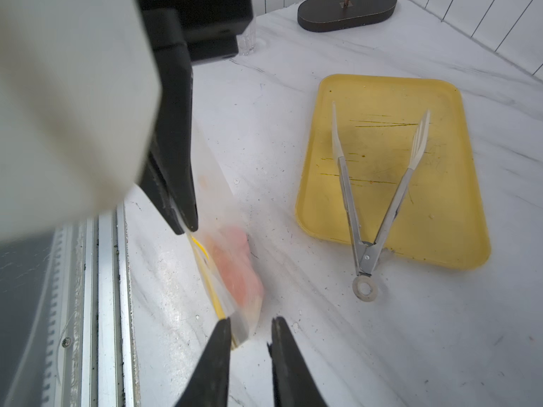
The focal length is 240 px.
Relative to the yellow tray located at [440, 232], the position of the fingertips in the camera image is lower.
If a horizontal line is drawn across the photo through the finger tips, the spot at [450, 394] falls below it.
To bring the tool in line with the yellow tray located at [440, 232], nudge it right.
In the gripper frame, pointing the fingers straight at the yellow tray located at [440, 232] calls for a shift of 23.2 cm right and 8.1 cm down.
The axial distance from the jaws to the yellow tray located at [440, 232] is 18.1 cm.
